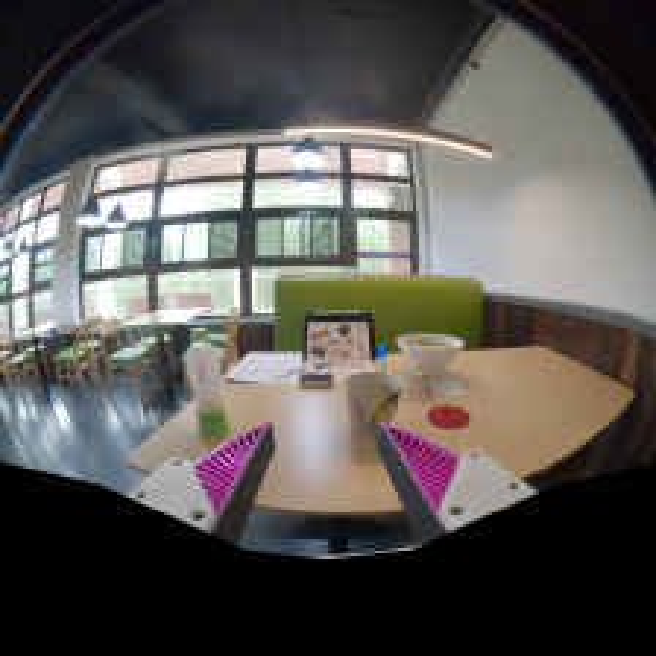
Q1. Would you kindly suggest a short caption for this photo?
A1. Gripper facing a café table

Q2. i need the depth for the white bowl-like vessel @ 431,355
A2. about 0.65 m

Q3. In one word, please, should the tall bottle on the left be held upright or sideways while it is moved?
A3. Upright

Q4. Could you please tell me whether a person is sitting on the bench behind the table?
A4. No, nobody is sitting on the bench.

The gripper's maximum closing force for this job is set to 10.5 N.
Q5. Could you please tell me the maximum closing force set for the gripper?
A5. 10.5 N

